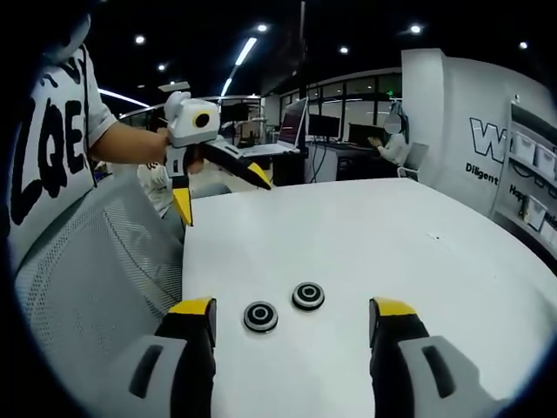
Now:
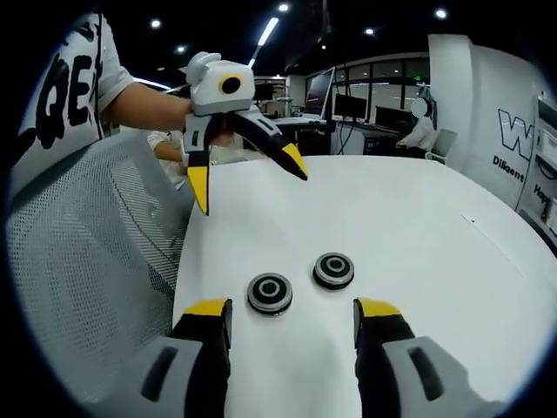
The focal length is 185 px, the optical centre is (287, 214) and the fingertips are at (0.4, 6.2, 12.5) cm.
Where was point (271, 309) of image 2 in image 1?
[262, 328]
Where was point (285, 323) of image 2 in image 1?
[274, 339]
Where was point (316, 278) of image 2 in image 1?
[294, 303]
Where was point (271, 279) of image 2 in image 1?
[261, 306]
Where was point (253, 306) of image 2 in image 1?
[248, 327]
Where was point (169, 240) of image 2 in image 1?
[167, 276]
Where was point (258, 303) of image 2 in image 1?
[252, 324]
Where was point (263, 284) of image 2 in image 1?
[255, 310]
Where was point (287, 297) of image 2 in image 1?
[274, 318]
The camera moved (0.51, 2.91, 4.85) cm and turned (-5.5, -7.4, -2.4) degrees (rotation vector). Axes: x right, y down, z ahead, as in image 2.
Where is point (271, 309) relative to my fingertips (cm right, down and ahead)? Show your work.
Same point in image 1: (262, 328)
Lens distortion: too large to triangulate
Depth by eye ≈ 14.2 cm
Right of the camera ≈ -1.4 cm
Down from the camera ≈ 8.2 cm
Offset = (right, down, depth) - fingertips = (-1.4, 8.2, 14.2) - (0.4, 6.2, 12.5) = (-1.8, 2.0, 1.7) cm
If I closed now, would that point be between the fingertips? no
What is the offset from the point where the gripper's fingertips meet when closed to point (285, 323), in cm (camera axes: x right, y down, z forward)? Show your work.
Same point in image 1: (274, 339)
Lens distortion: too large to triangulate
Depth by eye ≈ 14.4 cm
Right of the camera ≈ -0.1 cm
Down from the camera ≈ 9.8 cm
Offset = (right, down, depth) - fingertips = (-0.1, 9.8, 14.4) - (0.4, 6.2, 12.5) = (-0.5, 3.6, 1.9) cm
If I closed now, would that point be between the fingertips? no
